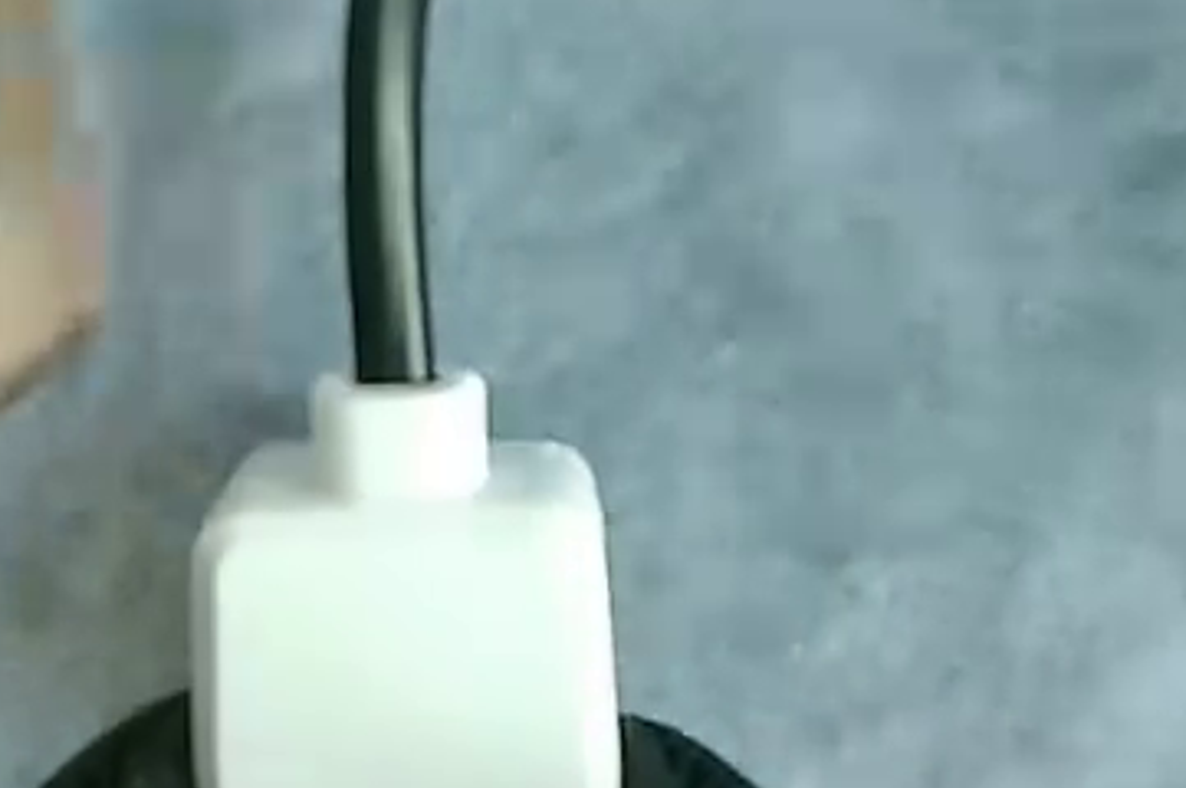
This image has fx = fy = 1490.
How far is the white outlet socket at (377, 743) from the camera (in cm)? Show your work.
Physical size ≈ 3.2 cm
Edges: (195, 743), (619, 743)
Apparent size = 619 − 195 = 424 px
Depth = focal length × physical size / apparent size = 1490 × 3.2 / 424 = 11.2 cm
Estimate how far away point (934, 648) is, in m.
0.145
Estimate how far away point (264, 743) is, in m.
0.110
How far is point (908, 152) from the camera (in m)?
0.126
